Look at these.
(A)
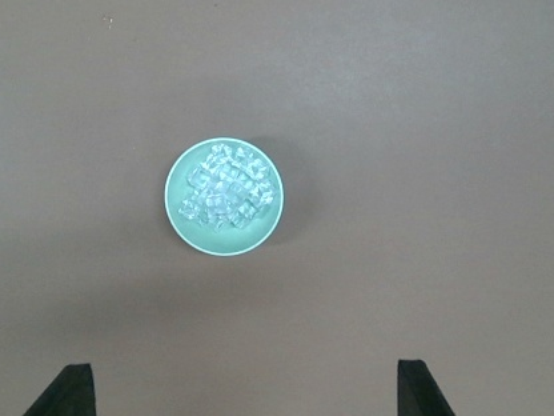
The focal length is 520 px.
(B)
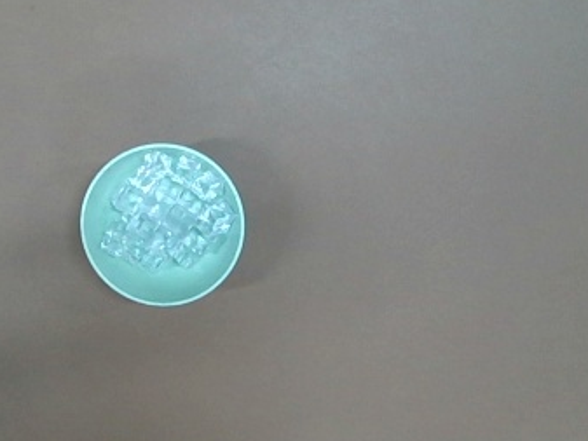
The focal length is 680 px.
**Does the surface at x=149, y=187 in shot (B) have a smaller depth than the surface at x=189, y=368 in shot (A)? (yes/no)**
yes

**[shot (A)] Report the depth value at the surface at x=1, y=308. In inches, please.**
26 inches

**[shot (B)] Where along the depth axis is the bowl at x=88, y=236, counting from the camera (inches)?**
21 inches

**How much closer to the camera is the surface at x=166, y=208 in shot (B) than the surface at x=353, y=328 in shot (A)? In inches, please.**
4 inches

